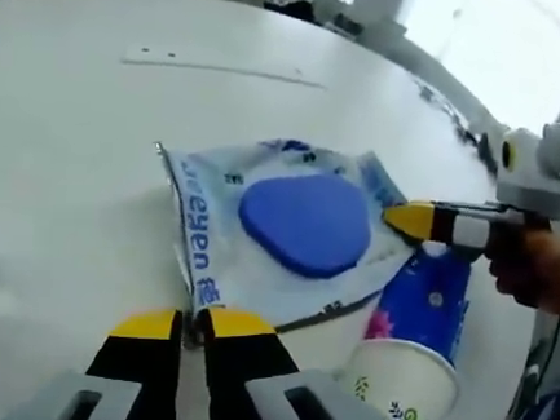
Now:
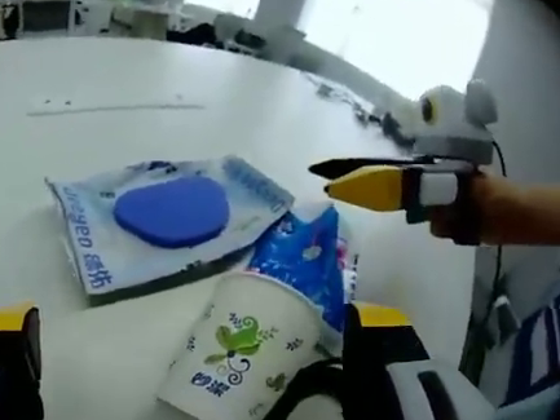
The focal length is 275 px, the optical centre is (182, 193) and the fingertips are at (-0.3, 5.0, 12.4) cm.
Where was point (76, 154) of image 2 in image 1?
[186, 117]
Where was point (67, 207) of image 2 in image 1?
[184, 195]
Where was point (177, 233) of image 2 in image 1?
[315, 256]
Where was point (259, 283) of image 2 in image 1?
[426, 365]
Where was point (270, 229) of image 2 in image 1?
[404, 268]
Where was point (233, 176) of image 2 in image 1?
[370, 187]
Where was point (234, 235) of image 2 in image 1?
[370, 270]
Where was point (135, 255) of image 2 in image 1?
[262, 281]
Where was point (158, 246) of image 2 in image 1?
[291, 271]
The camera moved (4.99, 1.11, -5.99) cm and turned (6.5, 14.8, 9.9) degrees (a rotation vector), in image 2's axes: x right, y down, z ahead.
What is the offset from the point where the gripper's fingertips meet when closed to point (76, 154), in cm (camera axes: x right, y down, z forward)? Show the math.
Match in image 1: (186, 117)
Lens distortion: too large to triangulate
Depth by eye ≈ 28.4 cm
Right of the camera ≈ -11.6 cm
Down from the camera ≈ -4.3 cm
Offset = (right, down, depth) − fingertips = (-11.6, -4.3, 28.4) − (-0.3, 5.0, 12.4) = (-11.3, -9.3, 16.0) cm
Is that point where the fingertips would close? no
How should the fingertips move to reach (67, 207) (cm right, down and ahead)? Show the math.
Match in image 1: (184, 195)
Lens distortion: too large to triangulate
Depth by eye ≈ 19.3 cm
Right of the camera ≈ -8.6 cm
Down from the camera ≈ 1.0 cm
Offset = (right, down, depth) − fingertips = (-8.6, 1.0, 19.3) − (-0.3, 5.0, 12.4) = (-8.3, -4.0, 6.9) cm
Is that point where the fingertips would close? no
